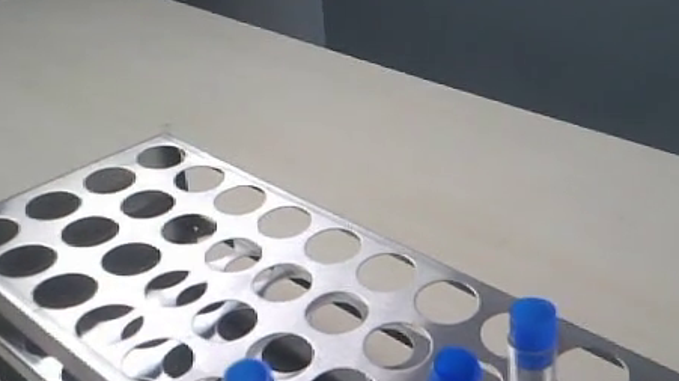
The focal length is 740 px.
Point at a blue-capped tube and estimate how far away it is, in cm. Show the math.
Pixel: (533, 318)
Endpoints: (507, 375), (554, 376)
Size in pixels = √((554 − 507)² + (376 − 375)²) = 47 px
True size ≈ 1.1 cm
Depth = focal length × true size / size in pixels = 740 × 1.1 / 47 = 17.3 cm
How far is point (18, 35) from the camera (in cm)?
71.1
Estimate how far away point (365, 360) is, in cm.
22.5
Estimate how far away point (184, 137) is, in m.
0.533
